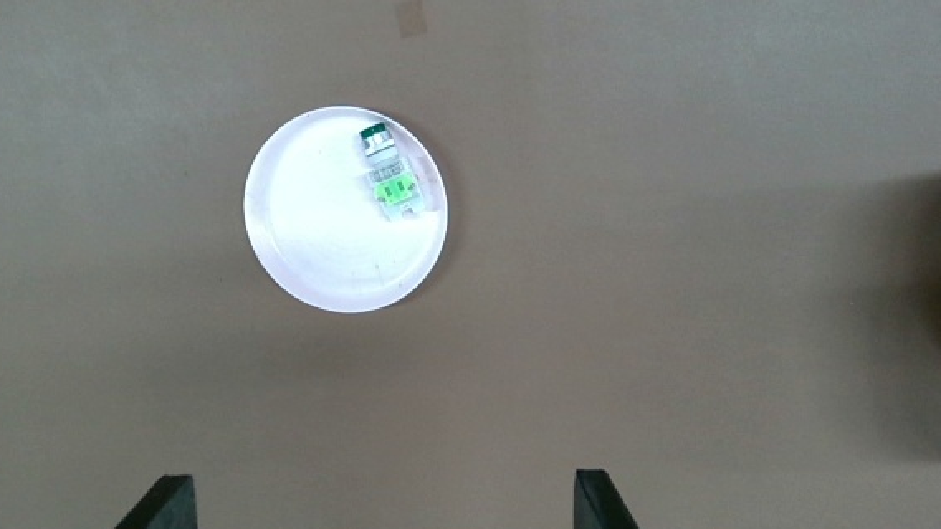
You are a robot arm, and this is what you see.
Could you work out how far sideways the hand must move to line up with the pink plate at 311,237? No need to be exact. left by 4 in
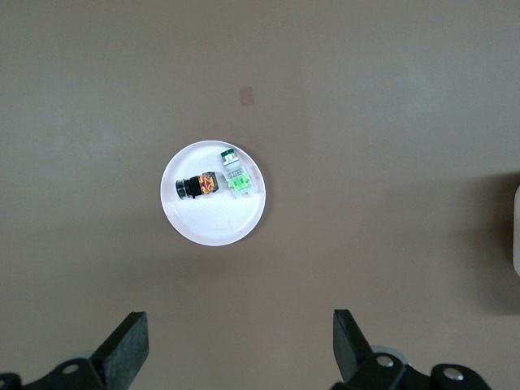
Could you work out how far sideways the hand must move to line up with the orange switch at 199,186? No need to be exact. left by 4 in
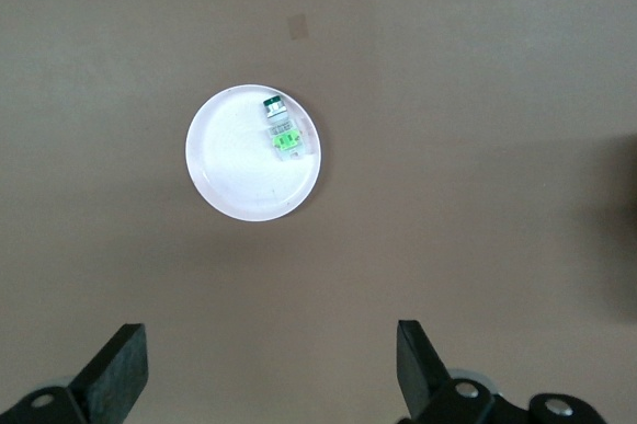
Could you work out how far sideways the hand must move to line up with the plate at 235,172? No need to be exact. left by 3 in
